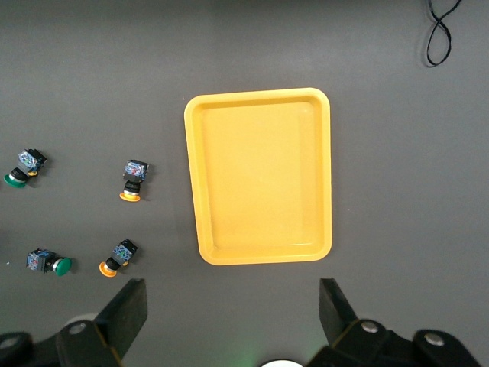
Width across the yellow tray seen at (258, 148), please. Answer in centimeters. 26.1 cm
